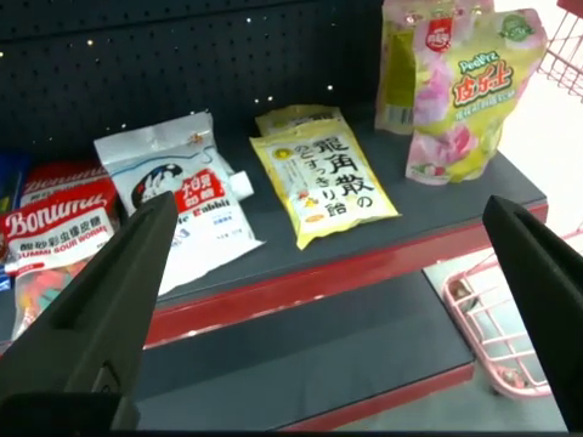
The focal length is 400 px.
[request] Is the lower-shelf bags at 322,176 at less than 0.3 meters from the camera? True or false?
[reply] False.
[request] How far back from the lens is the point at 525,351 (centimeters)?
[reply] Approx. 82.9 centimeters.
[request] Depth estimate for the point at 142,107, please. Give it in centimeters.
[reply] Approx. 55.6 centimeters.
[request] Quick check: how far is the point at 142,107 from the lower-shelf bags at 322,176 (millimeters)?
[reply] Approx. 270 millimeters.
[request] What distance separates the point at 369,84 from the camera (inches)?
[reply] Approx. 25.3 inches.
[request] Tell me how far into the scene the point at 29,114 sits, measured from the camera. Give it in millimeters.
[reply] Approx. 516 millimeters.
